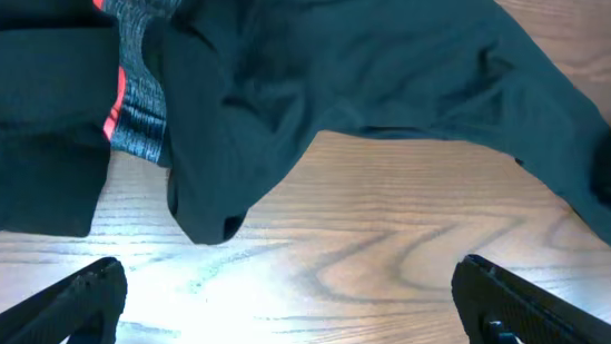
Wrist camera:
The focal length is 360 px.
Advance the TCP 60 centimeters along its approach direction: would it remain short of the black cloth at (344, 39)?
no
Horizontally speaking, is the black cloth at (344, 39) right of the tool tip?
yes
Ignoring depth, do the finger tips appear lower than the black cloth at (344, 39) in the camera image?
yes
